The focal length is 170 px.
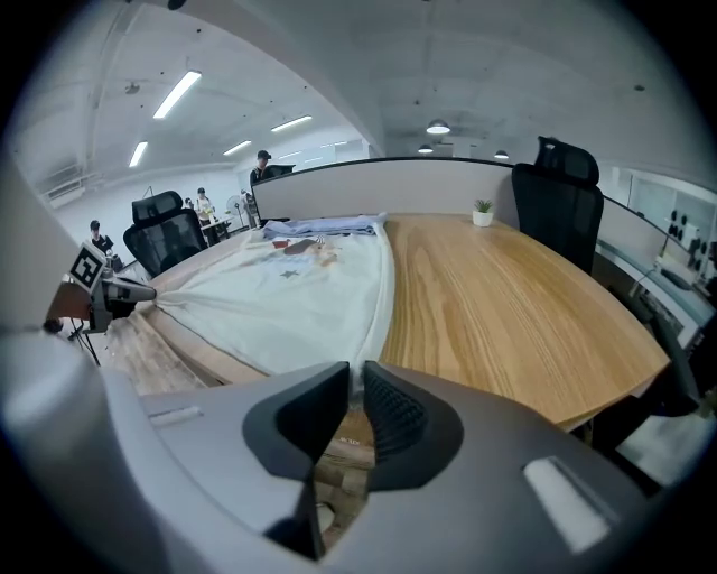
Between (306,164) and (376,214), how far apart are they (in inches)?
211.77

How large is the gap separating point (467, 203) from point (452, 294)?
27.07 inches

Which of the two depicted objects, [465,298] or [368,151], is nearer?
[465,298]

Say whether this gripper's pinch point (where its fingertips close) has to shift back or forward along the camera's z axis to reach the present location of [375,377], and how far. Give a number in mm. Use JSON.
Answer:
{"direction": "back", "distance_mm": 19}

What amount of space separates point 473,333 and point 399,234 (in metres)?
0.34

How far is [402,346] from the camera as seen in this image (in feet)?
0.45

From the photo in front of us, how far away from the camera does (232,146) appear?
3786mm

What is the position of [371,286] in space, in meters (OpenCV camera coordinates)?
(0.015, 0.007, 0.206)

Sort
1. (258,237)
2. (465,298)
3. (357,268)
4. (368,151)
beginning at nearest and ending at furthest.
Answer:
(465,298), (357,268), (258,237), (368,151)

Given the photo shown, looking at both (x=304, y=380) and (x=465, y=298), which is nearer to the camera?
(x=304, y=380)

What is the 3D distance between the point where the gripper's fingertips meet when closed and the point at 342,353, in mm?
31

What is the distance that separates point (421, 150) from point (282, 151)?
465.3 centimetres

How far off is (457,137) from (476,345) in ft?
23.18

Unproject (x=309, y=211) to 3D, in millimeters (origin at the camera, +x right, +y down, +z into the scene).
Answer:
(-258, -364, 838)

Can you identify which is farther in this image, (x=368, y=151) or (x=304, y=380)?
(x=368, y=151)

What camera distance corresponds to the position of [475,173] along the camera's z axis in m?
0.57

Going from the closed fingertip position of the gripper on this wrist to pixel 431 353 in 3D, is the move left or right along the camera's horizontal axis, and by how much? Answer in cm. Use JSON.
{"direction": "right", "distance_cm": 6.7}

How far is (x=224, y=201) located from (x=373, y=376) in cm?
697.8

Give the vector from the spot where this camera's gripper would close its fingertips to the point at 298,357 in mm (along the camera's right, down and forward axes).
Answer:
(-46, 14, 30)

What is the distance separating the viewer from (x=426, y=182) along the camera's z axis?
0.65 m

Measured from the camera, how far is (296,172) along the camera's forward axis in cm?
74.5

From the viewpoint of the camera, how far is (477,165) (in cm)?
55.1

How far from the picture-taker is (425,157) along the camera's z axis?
0.60m

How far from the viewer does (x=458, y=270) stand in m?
0.24

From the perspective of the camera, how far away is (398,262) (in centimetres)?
28.2

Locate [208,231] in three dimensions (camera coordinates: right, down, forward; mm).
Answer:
(-3165, -1033, 2817)

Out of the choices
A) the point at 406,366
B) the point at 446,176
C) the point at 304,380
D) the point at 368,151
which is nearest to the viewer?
the point at 304,380
